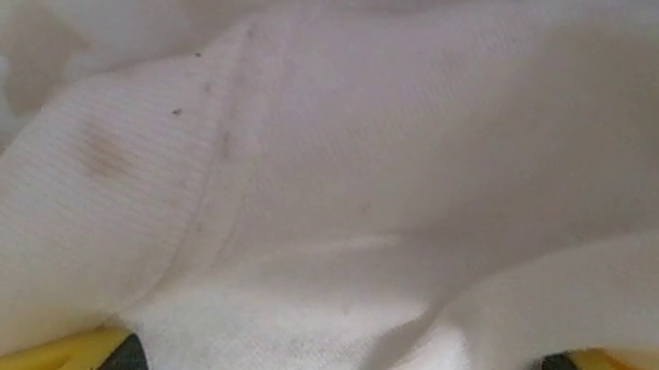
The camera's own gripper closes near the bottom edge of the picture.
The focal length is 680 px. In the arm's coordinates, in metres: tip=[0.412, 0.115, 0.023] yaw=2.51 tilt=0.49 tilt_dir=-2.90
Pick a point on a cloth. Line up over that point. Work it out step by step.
Cloth: at (348, 210)
Where the gripper would land: (324, 343)
Error right in the image ~ 0.002 m
Error up in the image ~ 0.020 m
Image right, in the arm's axes = (cos(yaw), sin(yaw)) = (cos(2.51), sin(2.51)) = (-0.807, 0.590)
Image up, in the arm's axes = (-sin(yaw), cos(yaw)) = (-0.590, -0.807)
Move = error right * image right + error up * image up = 0.002 * (-0.807, 0.590) + 0.020 * (-0.590, -0.807) = (-0.013, -0.015) m
New position = tip + move = (0.412, 0.115) + (-0.013, -0.015) = (0.399, 0.100) m
Length of the move = sqrt((-0.013)**2 + (-0.015)**2) = 0.01985 m
Lined up to begin with (within 0.02 m)? 0.01985 < 0.02, so yes
